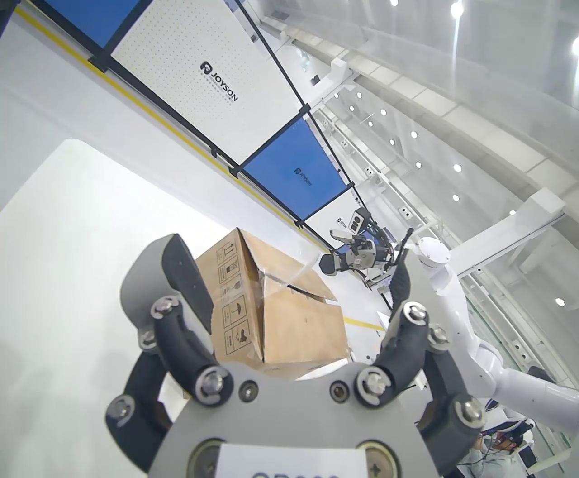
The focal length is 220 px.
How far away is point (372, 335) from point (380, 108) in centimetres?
731.8

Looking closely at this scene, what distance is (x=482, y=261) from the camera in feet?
19.935

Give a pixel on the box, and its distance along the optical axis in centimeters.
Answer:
(289, 313), 36.9 centimeters

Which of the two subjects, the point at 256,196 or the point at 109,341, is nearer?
the point at 109,341

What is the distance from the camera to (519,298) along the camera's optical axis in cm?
629.3

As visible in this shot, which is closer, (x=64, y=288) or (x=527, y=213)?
(x=64, y=288)

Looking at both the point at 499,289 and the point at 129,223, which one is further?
the point at 499,289

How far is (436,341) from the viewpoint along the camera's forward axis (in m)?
0.075

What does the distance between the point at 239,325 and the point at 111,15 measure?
2.488 meters

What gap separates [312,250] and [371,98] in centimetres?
670.8

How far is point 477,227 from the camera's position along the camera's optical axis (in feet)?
21.486

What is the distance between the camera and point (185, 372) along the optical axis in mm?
62

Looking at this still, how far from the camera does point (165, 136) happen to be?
1879 millimetres

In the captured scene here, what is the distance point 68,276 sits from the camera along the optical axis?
282 millimetres

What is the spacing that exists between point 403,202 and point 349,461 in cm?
835.6

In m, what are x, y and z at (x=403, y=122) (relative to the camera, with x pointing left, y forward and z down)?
(-3.778, 7.325, -4.046)

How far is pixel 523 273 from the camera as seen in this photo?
6.311 metres

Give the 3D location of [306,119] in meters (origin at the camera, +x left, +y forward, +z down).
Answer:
(-0.132, 2.448, -1.379)
